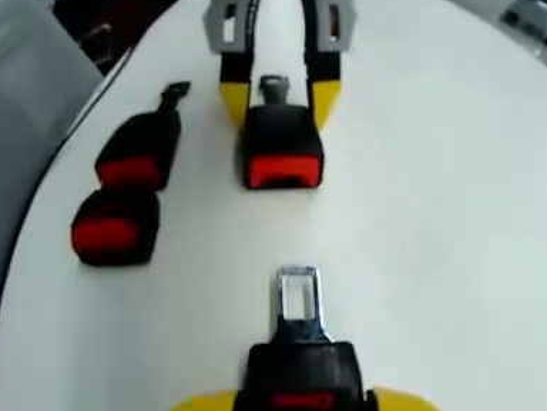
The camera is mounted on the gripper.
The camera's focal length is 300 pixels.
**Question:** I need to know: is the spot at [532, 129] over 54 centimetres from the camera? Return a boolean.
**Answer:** False

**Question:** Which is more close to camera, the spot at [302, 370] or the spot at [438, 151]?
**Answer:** The spot at [302, 370].

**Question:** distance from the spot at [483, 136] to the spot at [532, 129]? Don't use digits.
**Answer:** Fifteen centimetres.

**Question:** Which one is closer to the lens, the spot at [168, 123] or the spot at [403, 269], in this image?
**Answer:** The spot at [403, 269].

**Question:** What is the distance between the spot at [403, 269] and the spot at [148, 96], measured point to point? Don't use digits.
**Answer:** Thirty centimetres.

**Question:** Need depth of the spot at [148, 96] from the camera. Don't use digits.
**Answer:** Thirty centimetres.

